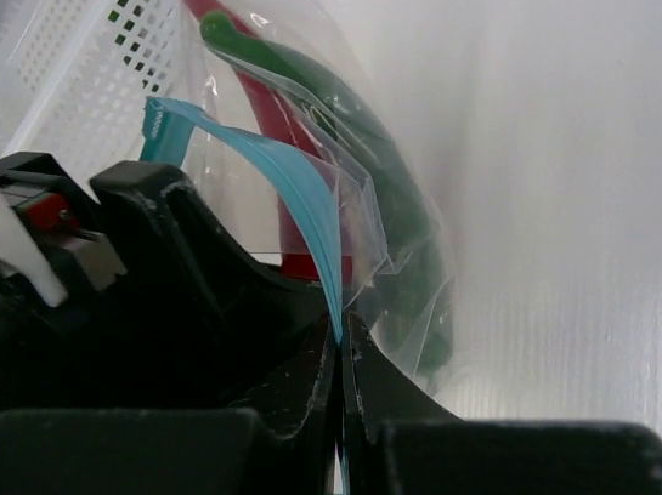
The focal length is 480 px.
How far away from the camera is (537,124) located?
259 millimetres

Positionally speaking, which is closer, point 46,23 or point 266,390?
point 266,390

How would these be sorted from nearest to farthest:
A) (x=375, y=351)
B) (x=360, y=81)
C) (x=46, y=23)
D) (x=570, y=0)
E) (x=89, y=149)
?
(x=375, y=351) → (x=570, y=0) → (x=360, y=81) → (x=89, y=149) → (x=46, y=23)

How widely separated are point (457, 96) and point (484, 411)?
0.18 m

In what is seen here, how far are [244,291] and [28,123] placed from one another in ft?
0.81

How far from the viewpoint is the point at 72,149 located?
33.3cm

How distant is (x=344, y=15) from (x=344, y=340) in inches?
10.56

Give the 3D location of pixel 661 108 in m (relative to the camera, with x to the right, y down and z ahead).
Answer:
(0.168, -0.071, 0.233)

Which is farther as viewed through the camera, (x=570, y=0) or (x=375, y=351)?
(x=570, y=0)

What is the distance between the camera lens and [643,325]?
227mm

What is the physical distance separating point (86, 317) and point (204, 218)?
0.03 metres

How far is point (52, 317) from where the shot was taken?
0.286 ft

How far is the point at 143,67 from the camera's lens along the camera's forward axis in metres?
0.34

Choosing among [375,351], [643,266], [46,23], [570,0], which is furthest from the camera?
[46,23]

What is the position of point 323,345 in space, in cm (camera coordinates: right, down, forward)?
(-0.2, 2.4, 11.5)

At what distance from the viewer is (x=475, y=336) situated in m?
0.26

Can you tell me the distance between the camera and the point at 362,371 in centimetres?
9.7

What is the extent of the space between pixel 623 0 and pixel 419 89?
0.379 feet

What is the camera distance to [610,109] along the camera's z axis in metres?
0.24

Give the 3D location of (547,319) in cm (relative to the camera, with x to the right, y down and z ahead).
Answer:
(11.5, 3.9, 24.7)

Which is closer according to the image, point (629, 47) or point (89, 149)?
point (629, 47)

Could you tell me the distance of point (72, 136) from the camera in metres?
0.32

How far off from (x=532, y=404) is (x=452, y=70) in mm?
196
